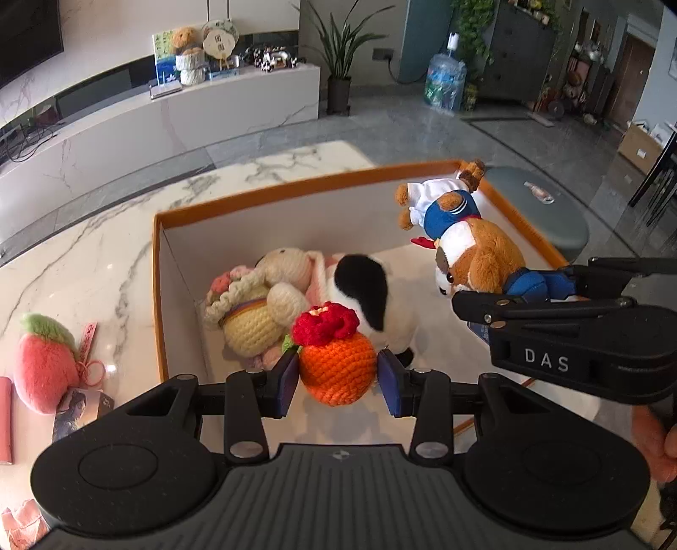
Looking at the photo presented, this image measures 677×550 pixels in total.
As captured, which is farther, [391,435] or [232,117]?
[232,117]

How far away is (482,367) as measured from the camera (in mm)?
271

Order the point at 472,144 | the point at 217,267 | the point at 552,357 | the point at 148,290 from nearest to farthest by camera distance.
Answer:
the point at 552,357, the point at 217,267, the point at 148,290, the point at 472,144

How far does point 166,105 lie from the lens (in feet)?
3.416

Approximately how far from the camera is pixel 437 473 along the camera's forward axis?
52 mm

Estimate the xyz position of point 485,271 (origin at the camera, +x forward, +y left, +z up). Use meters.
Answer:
(0.156, -0.078, 0.006)

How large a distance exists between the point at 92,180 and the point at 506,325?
1.569 m

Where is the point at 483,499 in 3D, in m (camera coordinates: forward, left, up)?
(0.042, -0.026, -0.039)

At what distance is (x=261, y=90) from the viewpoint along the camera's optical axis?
1.244m

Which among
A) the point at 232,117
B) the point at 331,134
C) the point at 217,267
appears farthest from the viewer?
the point at 331,134

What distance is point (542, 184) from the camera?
1.705 feet

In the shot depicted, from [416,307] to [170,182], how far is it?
1.198m

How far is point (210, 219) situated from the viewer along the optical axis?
22.8cm

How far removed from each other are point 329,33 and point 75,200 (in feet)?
4.965

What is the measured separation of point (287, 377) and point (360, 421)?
14.4cm

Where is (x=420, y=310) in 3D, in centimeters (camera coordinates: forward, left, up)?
(30.9, -8.0, -2.8)

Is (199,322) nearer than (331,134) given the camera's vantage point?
Yes

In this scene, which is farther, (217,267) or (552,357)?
(217,267)

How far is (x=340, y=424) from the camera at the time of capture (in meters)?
0.231

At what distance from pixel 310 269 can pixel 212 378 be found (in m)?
0.126

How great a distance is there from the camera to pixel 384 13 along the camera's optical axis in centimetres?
141.6

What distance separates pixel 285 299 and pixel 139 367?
0.169m

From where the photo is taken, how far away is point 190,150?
126.3 cm
